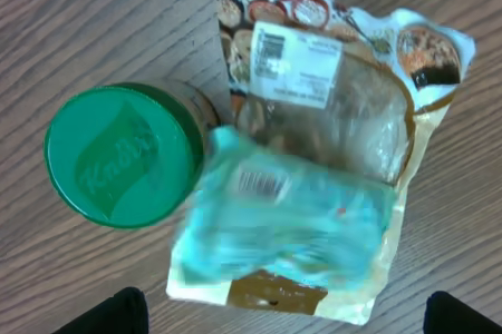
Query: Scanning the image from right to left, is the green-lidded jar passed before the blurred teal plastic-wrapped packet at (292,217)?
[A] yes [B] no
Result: [B] no
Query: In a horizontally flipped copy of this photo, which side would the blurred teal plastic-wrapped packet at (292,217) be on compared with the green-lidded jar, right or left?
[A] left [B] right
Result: [A] left
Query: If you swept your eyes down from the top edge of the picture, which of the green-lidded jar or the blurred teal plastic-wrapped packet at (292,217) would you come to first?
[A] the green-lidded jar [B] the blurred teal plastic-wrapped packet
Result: [A] the green-lidded jar
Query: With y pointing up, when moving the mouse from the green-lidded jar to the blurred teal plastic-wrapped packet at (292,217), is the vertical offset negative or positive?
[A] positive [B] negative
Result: [B] negative
